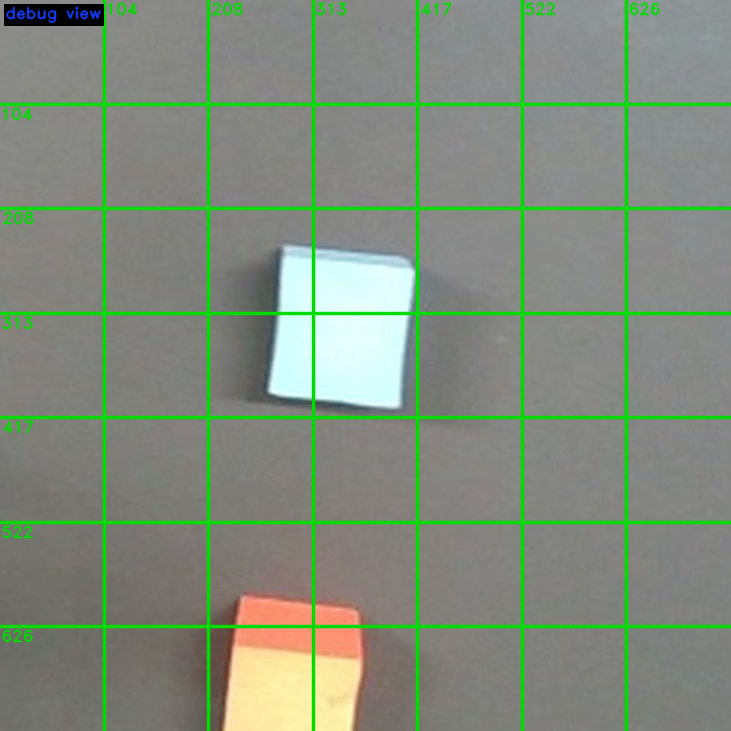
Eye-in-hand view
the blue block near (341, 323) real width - 6.1 cm.
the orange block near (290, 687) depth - 55.3 cm.
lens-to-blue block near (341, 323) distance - 50.8 cm.
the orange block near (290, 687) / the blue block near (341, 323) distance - 17.7 cm.
